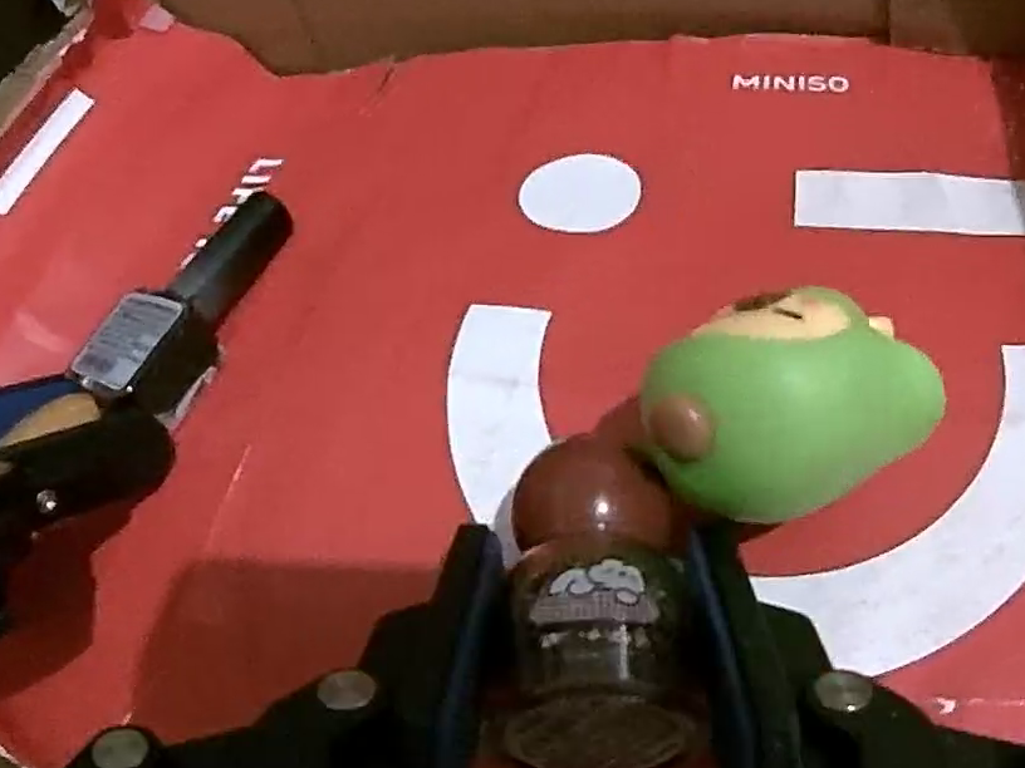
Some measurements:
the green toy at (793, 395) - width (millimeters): 42
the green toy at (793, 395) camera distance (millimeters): 104
